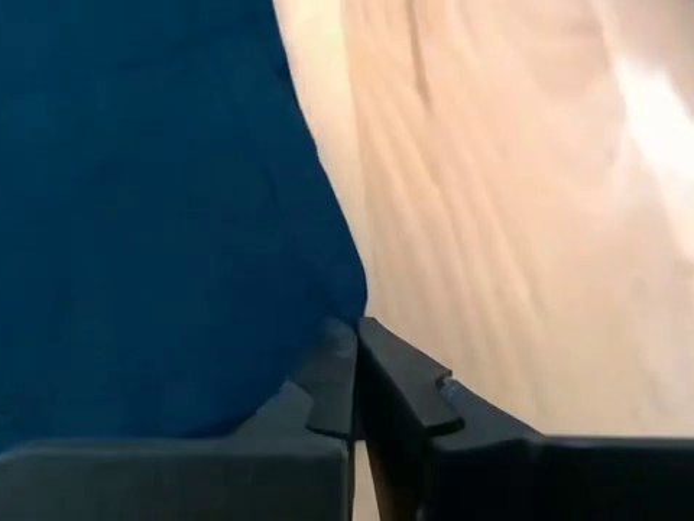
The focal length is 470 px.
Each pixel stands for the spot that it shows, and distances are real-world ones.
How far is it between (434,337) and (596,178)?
0.078m

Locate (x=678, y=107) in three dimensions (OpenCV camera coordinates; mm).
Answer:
(116, -53, 174)

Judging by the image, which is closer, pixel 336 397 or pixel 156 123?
pixel 336 397

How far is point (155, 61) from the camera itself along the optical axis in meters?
0.153

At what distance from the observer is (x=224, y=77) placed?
0.509 feet

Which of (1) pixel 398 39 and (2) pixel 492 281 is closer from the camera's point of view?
(2) pixel 492 281

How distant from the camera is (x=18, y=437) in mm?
114

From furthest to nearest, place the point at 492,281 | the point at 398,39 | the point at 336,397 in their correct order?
the point at 398,39
the point at 492,281
the point at 336,397

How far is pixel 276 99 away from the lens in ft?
0.509

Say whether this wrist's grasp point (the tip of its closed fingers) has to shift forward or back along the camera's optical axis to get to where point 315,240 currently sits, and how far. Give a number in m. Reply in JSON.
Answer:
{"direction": "forward", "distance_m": 0.030}

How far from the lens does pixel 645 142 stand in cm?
16.7

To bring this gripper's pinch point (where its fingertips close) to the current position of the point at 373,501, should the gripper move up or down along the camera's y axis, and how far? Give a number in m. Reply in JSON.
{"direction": "down", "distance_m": 0.041}

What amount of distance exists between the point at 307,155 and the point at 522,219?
0.071 m

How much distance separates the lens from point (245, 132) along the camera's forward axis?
0.490 ft

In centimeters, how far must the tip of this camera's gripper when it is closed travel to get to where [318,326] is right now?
2.3

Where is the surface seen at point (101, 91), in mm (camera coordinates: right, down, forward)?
(-80, -55, 147)

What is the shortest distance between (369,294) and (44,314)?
9.3 cm

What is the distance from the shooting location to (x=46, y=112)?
14.2 centimetres

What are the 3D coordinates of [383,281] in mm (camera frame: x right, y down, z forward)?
(10, 6, 139)

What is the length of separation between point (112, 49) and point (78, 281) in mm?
81

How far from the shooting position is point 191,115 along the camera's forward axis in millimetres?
149

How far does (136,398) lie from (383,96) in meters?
0.123

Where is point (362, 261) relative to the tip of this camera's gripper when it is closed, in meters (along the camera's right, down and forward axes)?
(0.004, -0.020, 0.031)

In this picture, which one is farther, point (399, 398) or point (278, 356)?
point (278, 356)

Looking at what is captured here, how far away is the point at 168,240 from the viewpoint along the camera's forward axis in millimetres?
135

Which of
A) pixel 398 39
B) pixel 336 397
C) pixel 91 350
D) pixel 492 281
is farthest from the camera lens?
pixel 398 39

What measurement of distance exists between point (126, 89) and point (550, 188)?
0.465 feet
